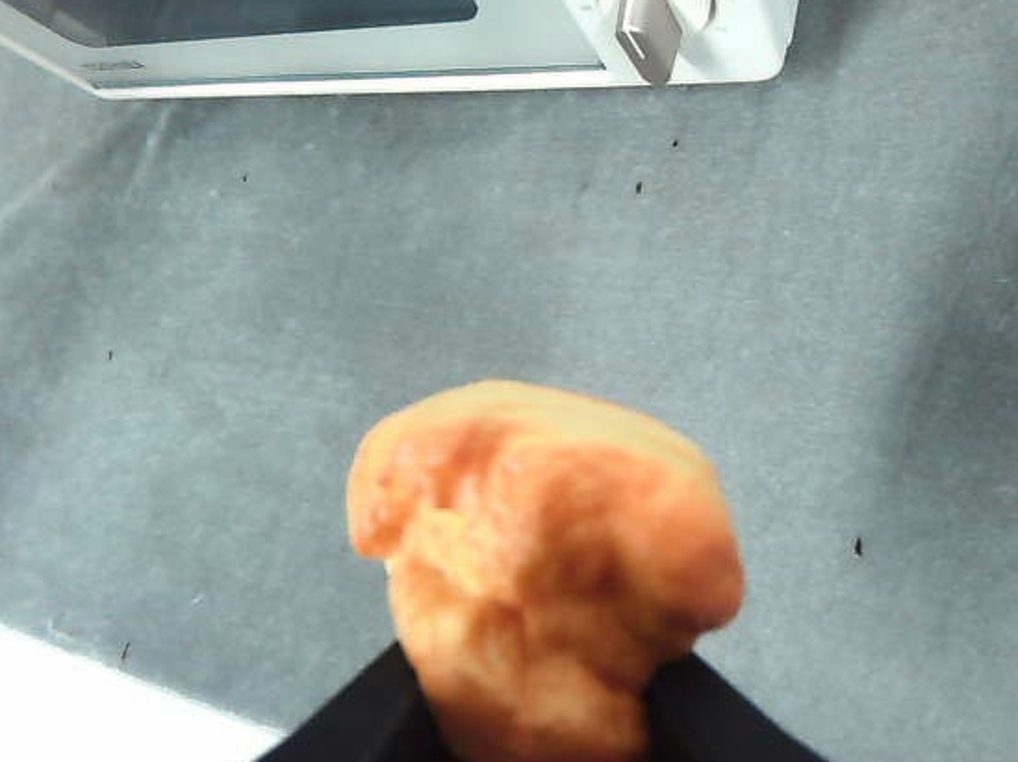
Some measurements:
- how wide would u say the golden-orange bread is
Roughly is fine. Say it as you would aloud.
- Four centimetres.
